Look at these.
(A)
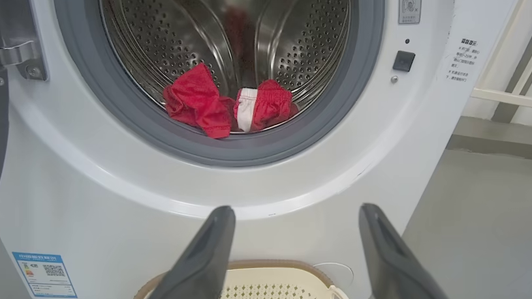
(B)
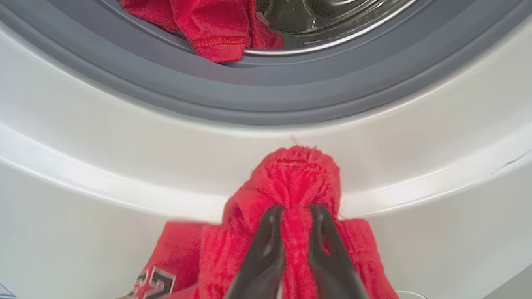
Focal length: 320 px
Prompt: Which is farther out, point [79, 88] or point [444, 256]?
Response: point [444, 256]

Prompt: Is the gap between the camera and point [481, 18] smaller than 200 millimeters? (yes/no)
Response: yes

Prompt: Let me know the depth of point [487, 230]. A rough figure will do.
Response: 230 millimeters

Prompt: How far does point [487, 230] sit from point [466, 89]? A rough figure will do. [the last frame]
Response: 130 millimeters

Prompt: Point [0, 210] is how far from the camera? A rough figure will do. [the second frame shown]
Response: 245 millimeters

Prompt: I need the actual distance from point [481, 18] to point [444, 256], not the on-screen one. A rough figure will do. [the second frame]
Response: 200 millimeters

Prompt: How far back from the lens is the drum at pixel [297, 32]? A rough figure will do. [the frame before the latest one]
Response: 675 millimeters

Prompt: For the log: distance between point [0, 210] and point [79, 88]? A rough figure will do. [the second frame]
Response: 132 millimeters

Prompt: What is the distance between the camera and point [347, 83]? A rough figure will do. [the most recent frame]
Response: 177 millimeters

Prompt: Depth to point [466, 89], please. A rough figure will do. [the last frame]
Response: 174 millimeters

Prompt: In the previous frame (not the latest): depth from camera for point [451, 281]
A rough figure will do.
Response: 659 millimeters

